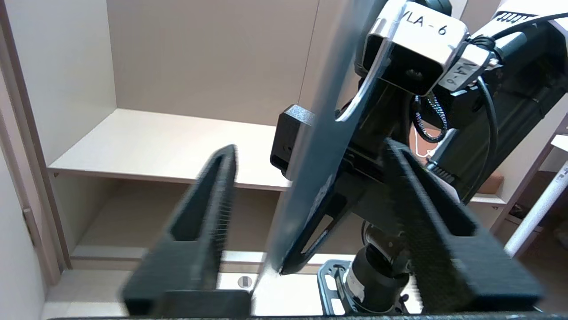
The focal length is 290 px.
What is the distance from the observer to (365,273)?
427 millimetres

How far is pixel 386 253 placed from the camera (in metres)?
0.39

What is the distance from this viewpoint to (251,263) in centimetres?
97.7

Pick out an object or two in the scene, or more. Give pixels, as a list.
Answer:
- sign (319, 146)

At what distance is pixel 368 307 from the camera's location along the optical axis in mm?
437

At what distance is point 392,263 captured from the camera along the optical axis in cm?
39.1
